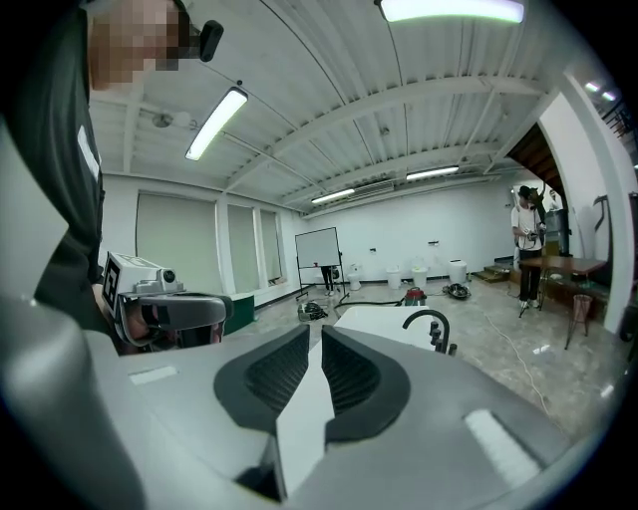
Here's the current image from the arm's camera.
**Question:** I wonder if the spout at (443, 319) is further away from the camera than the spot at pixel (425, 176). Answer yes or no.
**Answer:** no

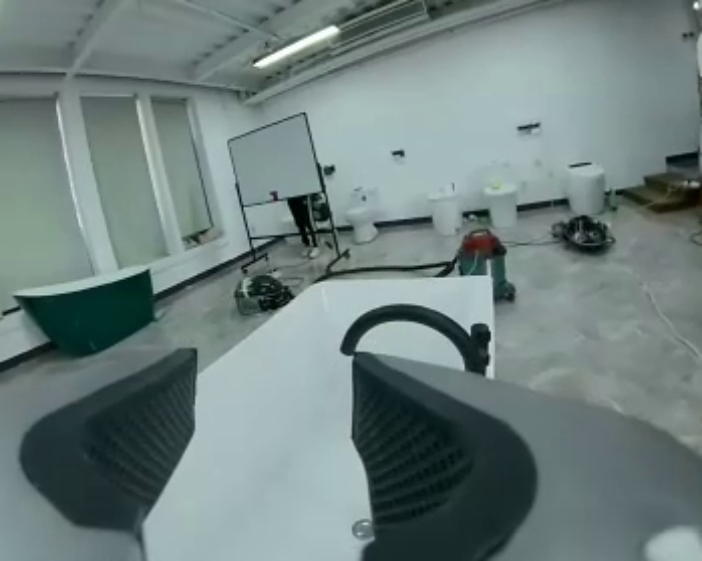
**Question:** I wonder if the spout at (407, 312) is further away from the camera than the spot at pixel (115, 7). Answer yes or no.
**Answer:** no

